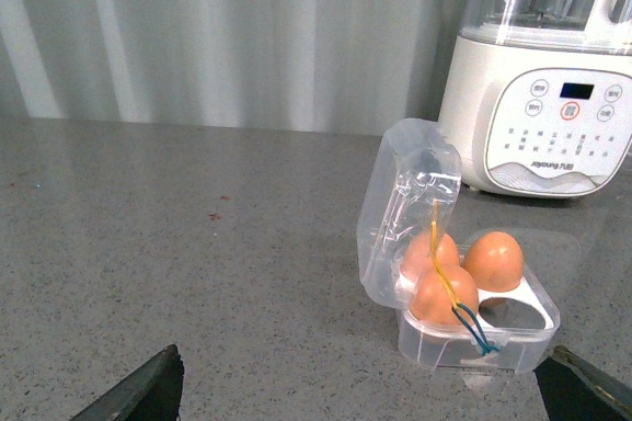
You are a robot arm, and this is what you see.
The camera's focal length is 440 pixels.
> how far do I still have to push forward to be even with the egg near (429, 306)
(in cm) Answer in a sentence.
The forward distance from the fingertips along the tool axis to the egg near (429, 306) is 13.6 cm.
> What side-to-side motion aligns the claw with the egg near (429, 306) in cm? Answer in a sentence.
The lateral move that lines the hand up with the egg near (429, 306) is 5.5 cm right.
